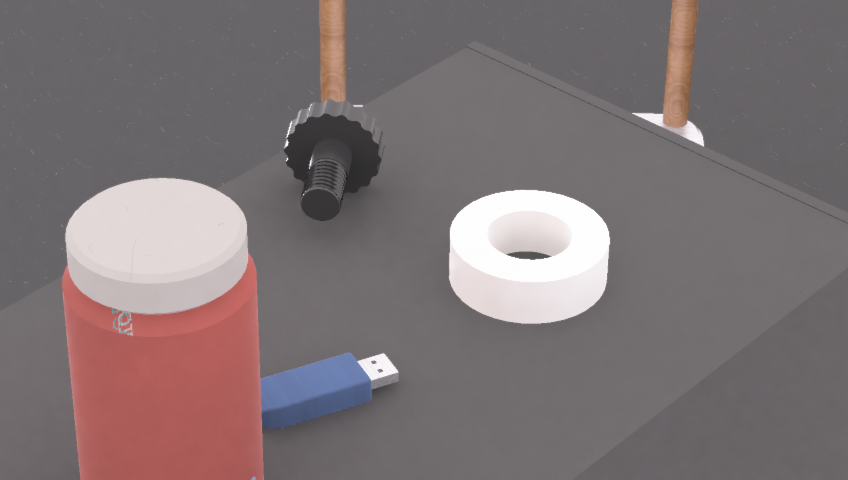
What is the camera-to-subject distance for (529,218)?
2.923ft

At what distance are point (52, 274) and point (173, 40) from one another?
627 millimetres

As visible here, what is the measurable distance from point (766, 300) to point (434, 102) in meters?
0.185

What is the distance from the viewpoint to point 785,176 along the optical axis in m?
3.350

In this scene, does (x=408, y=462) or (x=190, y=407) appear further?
(x=408, y=462)

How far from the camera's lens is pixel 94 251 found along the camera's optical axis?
0.703 metres

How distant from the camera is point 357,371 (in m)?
0.822

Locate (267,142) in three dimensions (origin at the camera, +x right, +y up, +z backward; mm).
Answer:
(-227, 142, -3407)

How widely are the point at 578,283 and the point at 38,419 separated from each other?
20.1cm

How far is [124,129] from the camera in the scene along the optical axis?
11.255ft

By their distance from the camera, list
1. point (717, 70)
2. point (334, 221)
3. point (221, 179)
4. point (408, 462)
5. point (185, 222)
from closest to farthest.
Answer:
point (185, 222) → point (408, 462) → point (334, 221) → point (221, 179) → point (717, 70)

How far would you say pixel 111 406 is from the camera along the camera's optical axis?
72.2 cm

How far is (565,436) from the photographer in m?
0.810

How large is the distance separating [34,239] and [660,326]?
242.0 centimetres

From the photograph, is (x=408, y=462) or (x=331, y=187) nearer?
(x=408, y=462)

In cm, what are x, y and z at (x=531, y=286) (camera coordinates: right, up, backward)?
(3.9, -1.7, -85.3)

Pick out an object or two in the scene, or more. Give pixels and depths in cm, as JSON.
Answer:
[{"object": "jar", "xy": [163, 335], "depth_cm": 70.3}]

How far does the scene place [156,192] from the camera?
0.729 m
